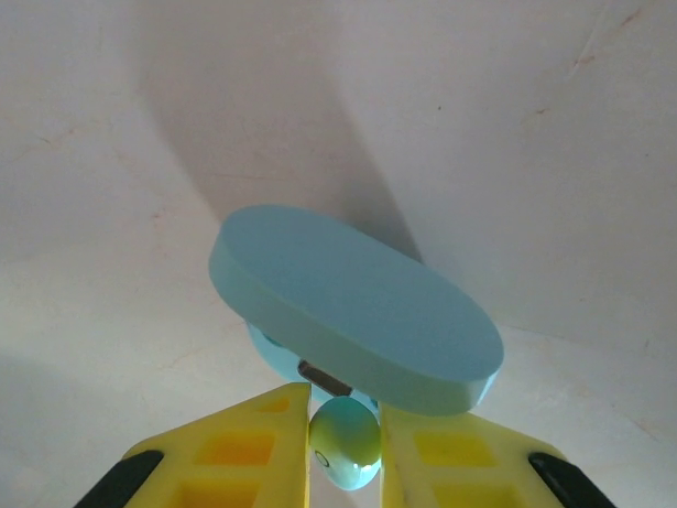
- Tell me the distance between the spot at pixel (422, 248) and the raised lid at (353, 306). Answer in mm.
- approx. 44 mm
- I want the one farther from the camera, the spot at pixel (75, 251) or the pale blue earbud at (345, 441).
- the spot at pixel (75, 251)
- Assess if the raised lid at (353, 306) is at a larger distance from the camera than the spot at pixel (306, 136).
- no
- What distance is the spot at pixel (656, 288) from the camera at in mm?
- approx. 95 mm
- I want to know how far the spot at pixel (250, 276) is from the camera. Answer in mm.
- approx. 73 mm
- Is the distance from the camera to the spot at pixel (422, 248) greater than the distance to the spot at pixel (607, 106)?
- yes
